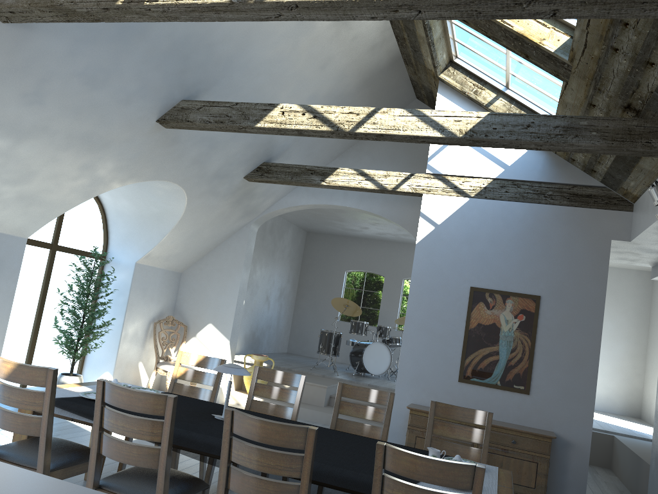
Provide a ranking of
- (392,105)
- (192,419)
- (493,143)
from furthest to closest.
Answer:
(392,105) > (493,143) > (192,419)

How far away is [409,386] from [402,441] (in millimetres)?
601

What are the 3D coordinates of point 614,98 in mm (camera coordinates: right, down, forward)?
(2194, -1138, 4377)

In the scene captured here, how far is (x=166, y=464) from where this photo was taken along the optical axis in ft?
9.24

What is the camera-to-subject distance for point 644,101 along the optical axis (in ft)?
13.5

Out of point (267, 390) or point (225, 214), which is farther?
point (225, 214)

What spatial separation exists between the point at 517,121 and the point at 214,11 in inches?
99.4

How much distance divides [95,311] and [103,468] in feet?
9.53

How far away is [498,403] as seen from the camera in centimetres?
605

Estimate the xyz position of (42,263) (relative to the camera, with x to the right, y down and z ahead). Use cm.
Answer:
(-346, 20, 690)

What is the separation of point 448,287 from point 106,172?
3.84 m

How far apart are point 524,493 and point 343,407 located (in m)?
2.33

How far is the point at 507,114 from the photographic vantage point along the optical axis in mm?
4548

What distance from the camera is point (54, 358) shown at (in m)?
7.26

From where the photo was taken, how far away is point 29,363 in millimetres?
6852

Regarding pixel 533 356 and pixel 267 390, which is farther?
pixel 533 356

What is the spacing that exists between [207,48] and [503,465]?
4854mm

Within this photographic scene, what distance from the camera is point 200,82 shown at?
17.8ft

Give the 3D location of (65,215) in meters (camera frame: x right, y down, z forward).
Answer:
(-3.31, -0.39, 7.15)

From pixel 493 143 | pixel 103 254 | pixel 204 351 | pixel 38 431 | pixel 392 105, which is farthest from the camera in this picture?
pixel 204 351

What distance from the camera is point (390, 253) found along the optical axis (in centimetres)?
1323

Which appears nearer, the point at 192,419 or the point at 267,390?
the point at 192,419

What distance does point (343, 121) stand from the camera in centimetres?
495
